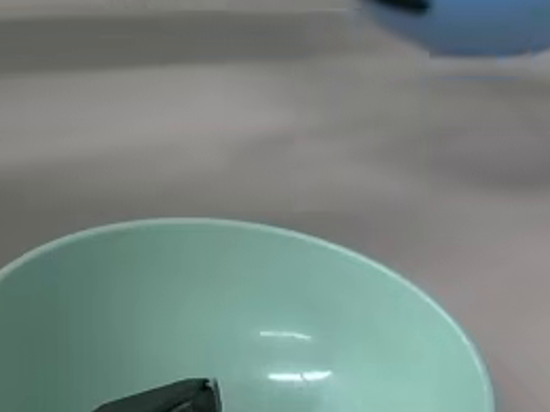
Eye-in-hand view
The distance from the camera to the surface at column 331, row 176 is 16.1in.
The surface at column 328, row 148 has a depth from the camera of 16.9in.
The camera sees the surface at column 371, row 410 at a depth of 10.5in.
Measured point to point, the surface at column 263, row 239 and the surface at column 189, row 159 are 5.9in apart.
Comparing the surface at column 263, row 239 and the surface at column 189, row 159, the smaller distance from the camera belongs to the surface at column 263, row 239.
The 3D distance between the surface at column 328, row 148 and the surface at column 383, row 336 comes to 7.0in.
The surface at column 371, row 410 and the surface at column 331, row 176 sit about 6.5in from each other.
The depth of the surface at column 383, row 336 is 10.6in.
